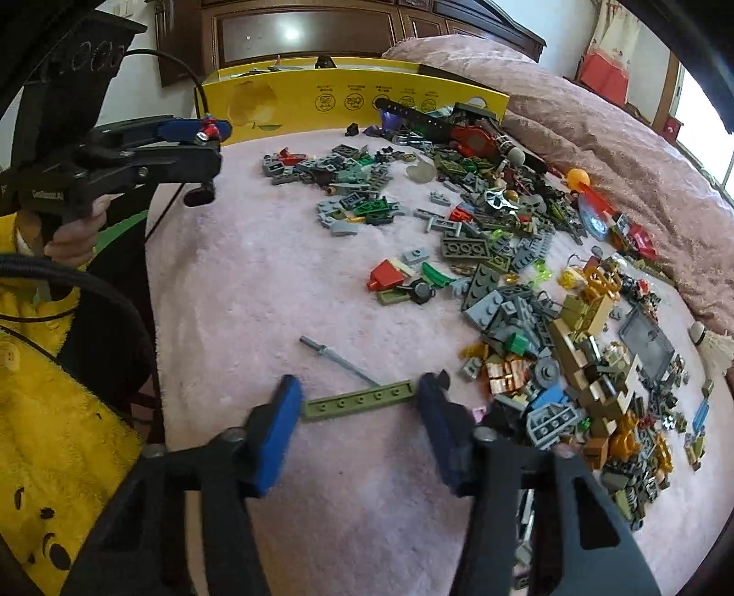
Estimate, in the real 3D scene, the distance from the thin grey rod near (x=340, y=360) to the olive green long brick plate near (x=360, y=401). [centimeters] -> Somewhere around 2.3cm.
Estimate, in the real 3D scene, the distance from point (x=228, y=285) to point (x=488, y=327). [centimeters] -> Somewhere around 14.8cm.
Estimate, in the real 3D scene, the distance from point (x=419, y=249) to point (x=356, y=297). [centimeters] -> Somewhere around 5.3cm.
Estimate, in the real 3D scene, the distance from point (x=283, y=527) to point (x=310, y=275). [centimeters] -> Somewhere around 12.9cm.
